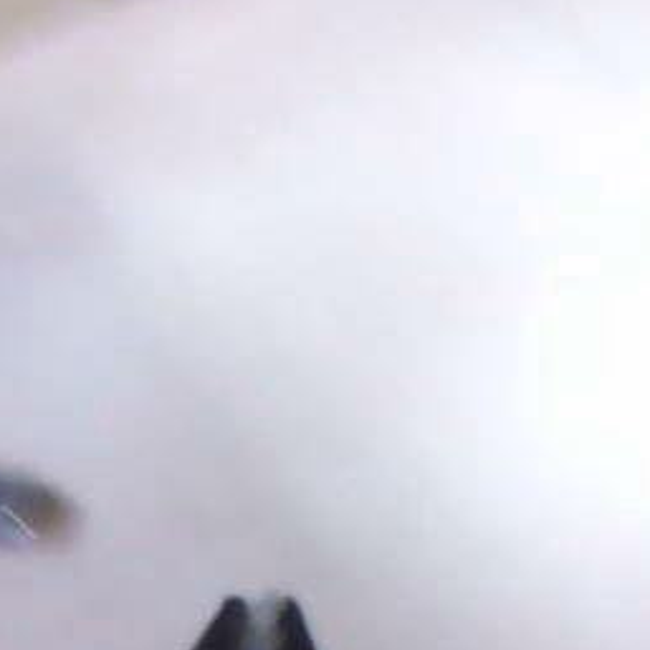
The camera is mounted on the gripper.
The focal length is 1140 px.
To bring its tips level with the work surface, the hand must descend 96 millimeters.
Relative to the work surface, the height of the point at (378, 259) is 0 millimeters.
